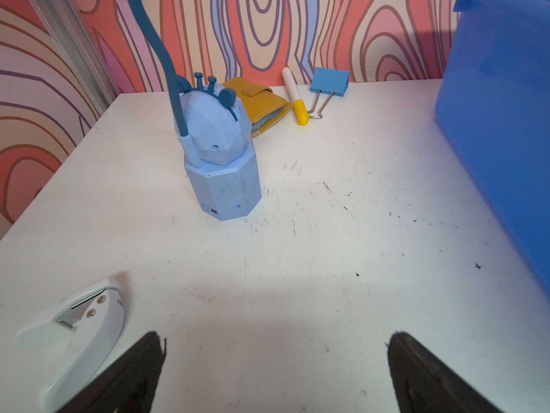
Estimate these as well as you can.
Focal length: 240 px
Question: how far till the fingertips are even with the basket at x=541, y=148
Give it in mm. A rough figure will do.
Answer: approx. 95 mm

Question: Within 43 mm, is the end effector aimed at the blue desk lamp at x=220, y=162? Reply YES or NO.
Answer: NO

Question: What planar nudge makes the fingers point straight at the basket at x=541, y=148 (mm)? A rough figure will do.
Answer: right 176 mm and up 51 mm

